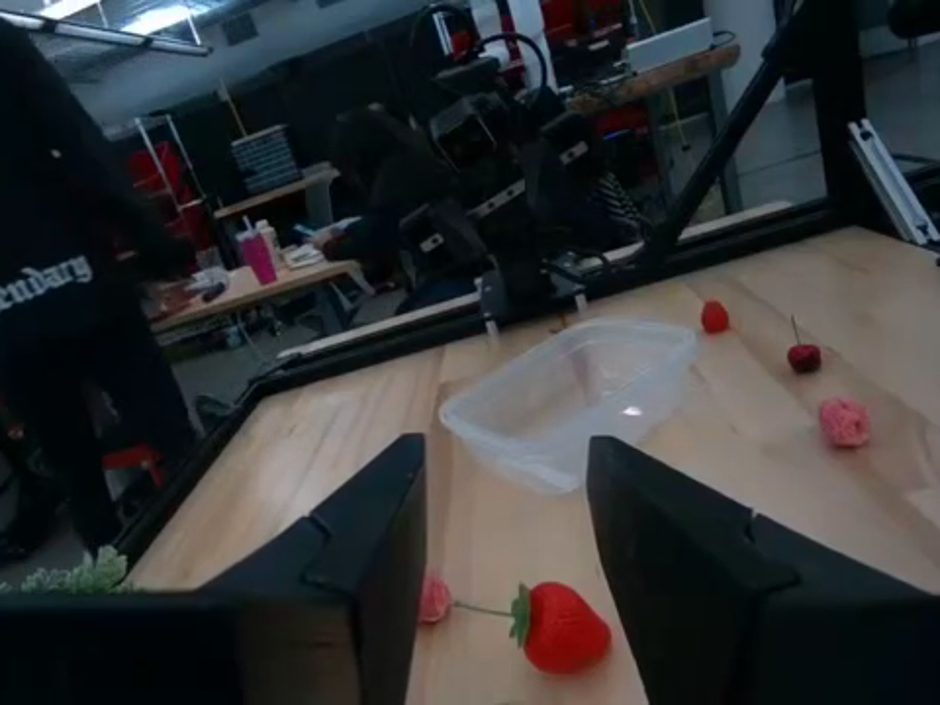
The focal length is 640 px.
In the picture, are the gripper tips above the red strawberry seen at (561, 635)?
Yes.
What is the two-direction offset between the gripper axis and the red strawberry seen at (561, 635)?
The planar move that aligns the end effector with the red strawberry seen at (561, 635) is 3.9 cm right and 16.0 cm down.
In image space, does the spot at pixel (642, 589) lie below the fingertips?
Yes.
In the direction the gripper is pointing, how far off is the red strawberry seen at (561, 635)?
The along-axis distance from the fingertips to the red strawberry seen at (561, 635) works out to 13.0 cm.
